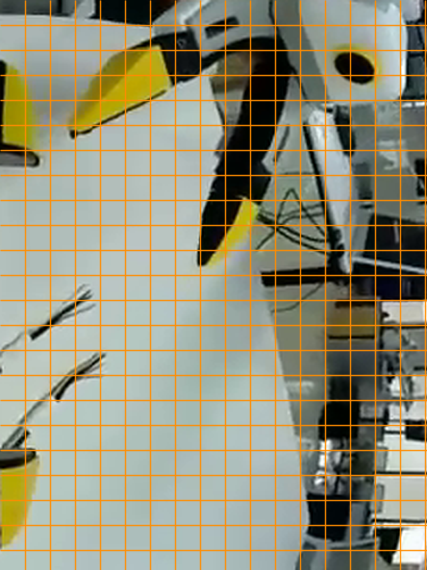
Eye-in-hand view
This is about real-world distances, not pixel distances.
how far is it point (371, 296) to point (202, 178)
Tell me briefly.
574 cm or so.

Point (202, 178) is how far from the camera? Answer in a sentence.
It's about 51 cm away.

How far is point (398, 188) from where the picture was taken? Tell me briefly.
Close to 571 cm.

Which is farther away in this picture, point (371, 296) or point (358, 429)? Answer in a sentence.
Point (371, 296) is the more distant one.

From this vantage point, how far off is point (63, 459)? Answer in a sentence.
It's about 26 cm away.

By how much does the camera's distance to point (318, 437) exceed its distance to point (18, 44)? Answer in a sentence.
The gap is 445 cm.

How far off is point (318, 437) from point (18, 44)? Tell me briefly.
Straight line: 516 cm.

